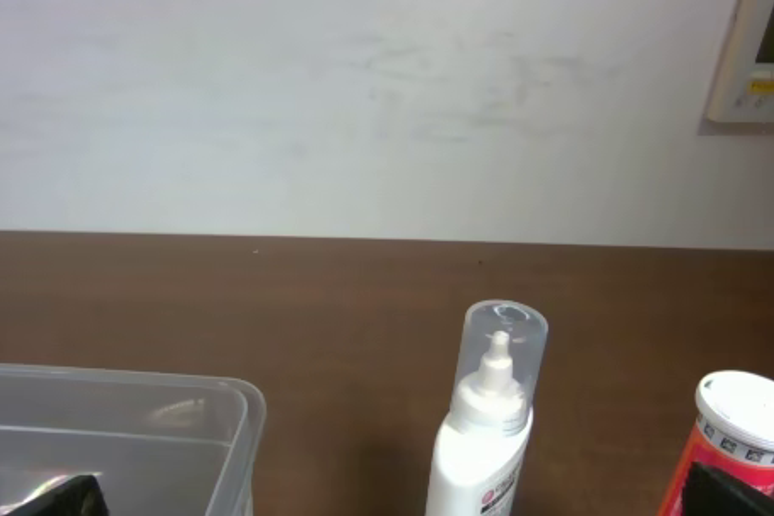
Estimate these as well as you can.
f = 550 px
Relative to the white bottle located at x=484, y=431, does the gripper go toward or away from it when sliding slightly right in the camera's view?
toward
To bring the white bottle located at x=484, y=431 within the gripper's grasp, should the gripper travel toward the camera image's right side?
yes
